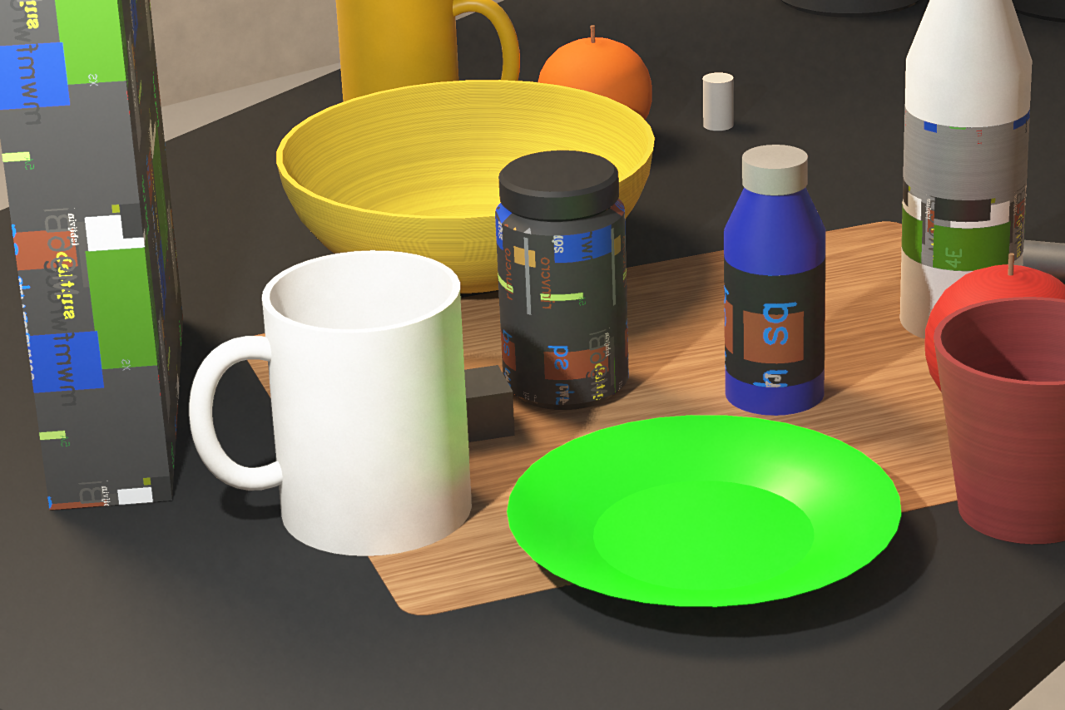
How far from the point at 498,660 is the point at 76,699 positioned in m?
0.169

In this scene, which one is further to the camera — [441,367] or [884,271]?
[884,271]

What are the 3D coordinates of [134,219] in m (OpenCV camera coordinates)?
(-0.171, -0.058, 1.149)

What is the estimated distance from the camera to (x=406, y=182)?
149.1 cm

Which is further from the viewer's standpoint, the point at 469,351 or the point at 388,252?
the point at 469,351

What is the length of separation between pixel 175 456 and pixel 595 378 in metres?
0.201

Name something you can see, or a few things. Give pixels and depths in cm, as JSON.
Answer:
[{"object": "jar", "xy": [562, 279], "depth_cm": 124.0}, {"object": "cap", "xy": [718, 101], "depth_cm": 159.3}]

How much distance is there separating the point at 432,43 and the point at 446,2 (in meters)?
0.025

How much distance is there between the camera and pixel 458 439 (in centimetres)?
116.3

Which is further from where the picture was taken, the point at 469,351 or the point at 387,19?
the point at 387,19

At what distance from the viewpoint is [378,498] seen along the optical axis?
3.760ft

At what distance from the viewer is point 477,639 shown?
109.4 centimetres

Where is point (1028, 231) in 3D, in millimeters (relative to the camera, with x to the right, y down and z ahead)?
(269, -67, 1448)

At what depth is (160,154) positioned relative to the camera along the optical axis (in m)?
1.302

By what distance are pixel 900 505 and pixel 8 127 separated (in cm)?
41.9

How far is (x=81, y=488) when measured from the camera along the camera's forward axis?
1202 mm

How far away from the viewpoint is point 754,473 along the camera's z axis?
119.8cm

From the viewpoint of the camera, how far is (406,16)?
4.959ft
